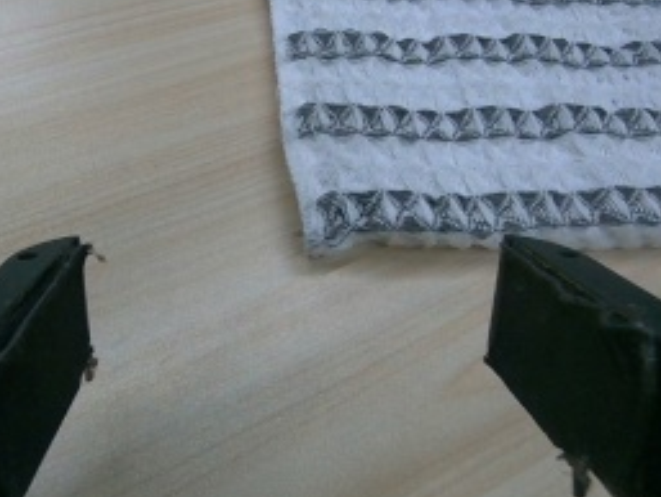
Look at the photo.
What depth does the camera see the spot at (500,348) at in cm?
10.0 cm
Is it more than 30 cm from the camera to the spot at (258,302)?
No
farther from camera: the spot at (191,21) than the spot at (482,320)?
Yes
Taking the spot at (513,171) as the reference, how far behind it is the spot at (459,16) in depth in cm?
3.9 cm
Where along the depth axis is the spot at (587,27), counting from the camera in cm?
22.7 cm
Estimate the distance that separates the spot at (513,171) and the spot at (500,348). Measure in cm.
8.7 cm
